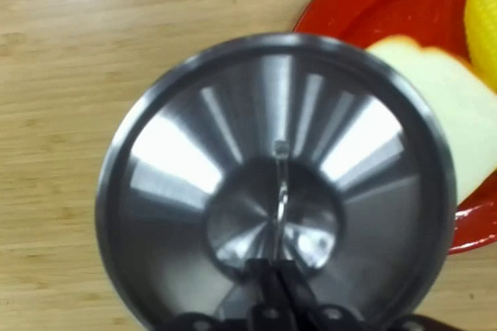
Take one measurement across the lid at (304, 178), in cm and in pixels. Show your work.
Real span ≈ 12.8 cm
Edges: (99, 180), (453, 178)
Span in pixels = √((453 - 99)² + (180 - 178)²) = 354 px
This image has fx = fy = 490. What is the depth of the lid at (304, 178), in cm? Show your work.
Depth = focal length · real span / span in pixels = 490 · 12.8 / 354 = 17.7 cm
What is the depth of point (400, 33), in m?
0.375
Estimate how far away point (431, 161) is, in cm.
17.7
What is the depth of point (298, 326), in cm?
12.8
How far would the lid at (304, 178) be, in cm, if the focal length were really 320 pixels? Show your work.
Depth = focal length · real span / span in pixels = 320 · 12.8 / 354 = 11.6 cm
